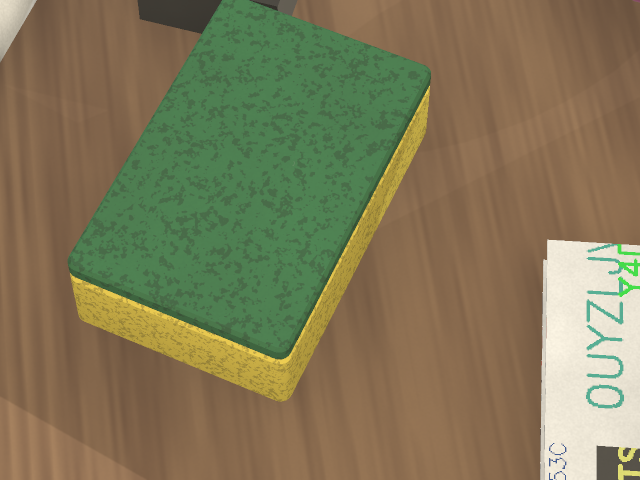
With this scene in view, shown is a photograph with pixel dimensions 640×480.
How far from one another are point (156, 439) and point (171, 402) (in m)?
0.01

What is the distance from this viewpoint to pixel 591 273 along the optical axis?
57.0 centimetres

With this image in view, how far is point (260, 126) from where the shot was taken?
22.46 inches

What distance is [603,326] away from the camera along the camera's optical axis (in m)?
0.56

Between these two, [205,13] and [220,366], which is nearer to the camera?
[220,366]

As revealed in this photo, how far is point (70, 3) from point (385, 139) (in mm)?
126

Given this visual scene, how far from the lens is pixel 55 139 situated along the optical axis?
1.991 feet

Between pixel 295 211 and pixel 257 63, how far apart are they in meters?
0.05

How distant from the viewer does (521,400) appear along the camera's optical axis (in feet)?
1.85

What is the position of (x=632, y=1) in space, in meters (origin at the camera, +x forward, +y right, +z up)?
(0.635, 0.099, 0.076)

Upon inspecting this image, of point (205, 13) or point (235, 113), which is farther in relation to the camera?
point (205, 13)

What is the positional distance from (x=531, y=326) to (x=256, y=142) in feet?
0.31

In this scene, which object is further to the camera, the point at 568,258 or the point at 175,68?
the point at 175,68

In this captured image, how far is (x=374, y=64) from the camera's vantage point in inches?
22.90

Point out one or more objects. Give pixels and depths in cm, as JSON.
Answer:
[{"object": "sponge", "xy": [251, 196], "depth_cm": 55.8}]

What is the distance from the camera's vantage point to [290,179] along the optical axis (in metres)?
0.56

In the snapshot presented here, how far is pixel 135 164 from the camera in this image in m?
0.56

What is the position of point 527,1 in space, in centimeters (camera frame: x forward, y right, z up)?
(63.4, 6.6, 7.6)
